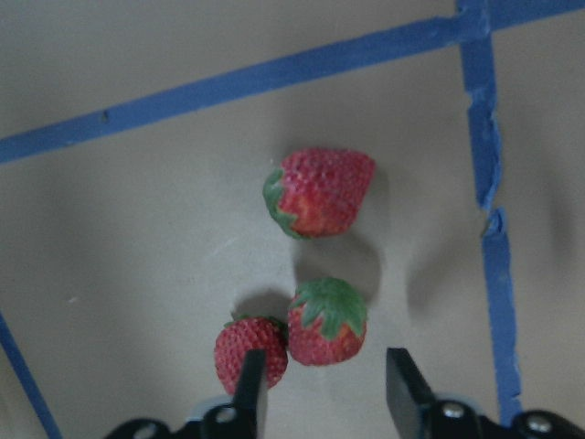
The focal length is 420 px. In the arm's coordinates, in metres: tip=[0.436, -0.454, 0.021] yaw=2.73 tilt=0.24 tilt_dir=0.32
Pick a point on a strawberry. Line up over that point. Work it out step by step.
Strawberry: at (313, 194)
Spot straight below the gripper: (332, 341)
Gap right in the image ≈ -0.003 m
Gap up in the image ≈ 0.071 m
Image right, in the arm's axes = (cos(yaw), sin(yaw)) = (cos(2.73), sin(2.73)) = (-0.916, 0.400)
Image up, in the arm's axes = (-sin(yaw), cos(yaw)) = (-0.400, -0.916)
Move = gap right × image right + gap up × image up = -0.003 × (-0.916, 0.400) + 0.071 × (-0.400, -0.916) = (-0.026, -0.066) m
Goal = tip + move = (0.436, -0.454) + (-0.026, -0.066) = (0.410, -0.520) m
Length of the move = √((-0.026)² + (-0.066)²) = 0.071 m
Lined up before moving (within 0.02 m)? 0.071 ≥ 0.02, so no
